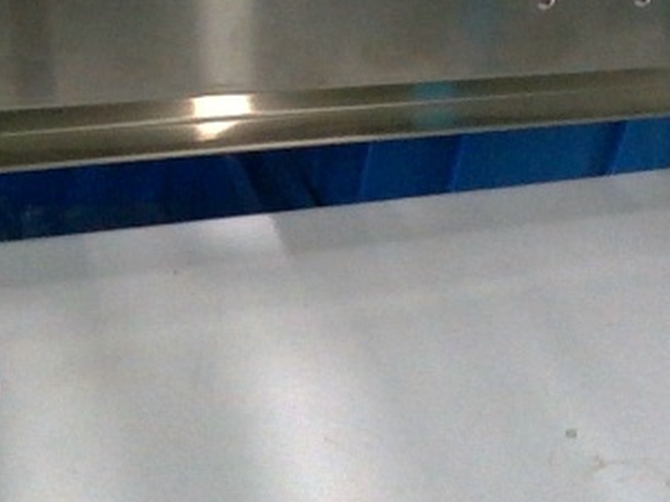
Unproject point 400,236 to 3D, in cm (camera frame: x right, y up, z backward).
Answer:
(3.7, 0.9, -52.1)

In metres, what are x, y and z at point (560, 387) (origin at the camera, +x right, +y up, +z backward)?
(0.112, -0.068, -0.460)

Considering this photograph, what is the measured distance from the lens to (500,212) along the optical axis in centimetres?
55.6

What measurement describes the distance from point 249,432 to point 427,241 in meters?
0.169

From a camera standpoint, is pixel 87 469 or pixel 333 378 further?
pixel 333 378

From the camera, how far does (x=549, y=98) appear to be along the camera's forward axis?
1.569 ft

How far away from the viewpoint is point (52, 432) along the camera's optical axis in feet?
1.286

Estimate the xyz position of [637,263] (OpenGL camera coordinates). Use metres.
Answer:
(0.178, -0.006, -0.541)

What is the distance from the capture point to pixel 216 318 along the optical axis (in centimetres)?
45.4

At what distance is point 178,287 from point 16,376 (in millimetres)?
94

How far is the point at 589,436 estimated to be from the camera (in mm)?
440

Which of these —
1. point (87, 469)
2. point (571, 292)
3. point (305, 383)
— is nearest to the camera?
point (87, 469)

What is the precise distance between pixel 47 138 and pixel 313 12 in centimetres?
13.3

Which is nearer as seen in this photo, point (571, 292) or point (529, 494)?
point (529, 494)

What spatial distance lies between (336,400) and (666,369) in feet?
0.590

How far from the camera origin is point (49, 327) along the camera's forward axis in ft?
1.417

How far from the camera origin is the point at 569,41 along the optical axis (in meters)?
0.452

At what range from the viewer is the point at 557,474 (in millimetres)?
422

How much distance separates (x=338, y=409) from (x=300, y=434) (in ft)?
0.078

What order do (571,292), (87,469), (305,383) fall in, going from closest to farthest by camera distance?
(87,469)
(305,383)
(571,292)

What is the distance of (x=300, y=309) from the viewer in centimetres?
46.8

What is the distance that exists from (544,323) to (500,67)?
140 mm
